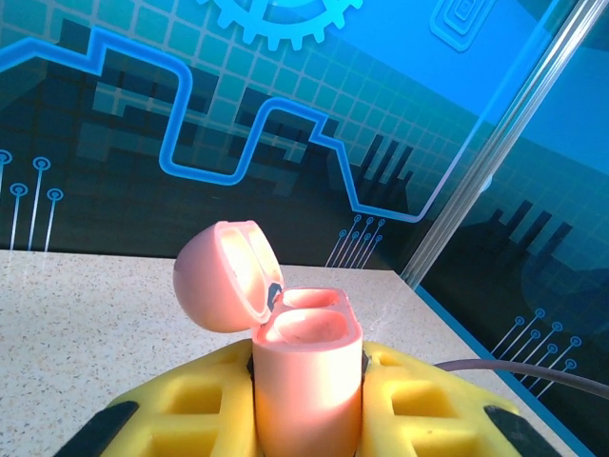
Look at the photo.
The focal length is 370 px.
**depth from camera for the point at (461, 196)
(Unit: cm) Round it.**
Close to 86 centimeters.

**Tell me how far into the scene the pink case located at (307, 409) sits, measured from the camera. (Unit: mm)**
Its depth is about 64 millimeters.

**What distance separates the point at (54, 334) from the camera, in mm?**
About 396 millimeters.

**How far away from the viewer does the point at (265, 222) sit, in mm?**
Depth: 655 millimeters.

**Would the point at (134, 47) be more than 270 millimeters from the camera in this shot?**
Yes.

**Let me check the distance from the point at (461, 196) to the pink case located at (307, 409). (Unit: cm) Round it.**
My estimate is 89 centimeters.

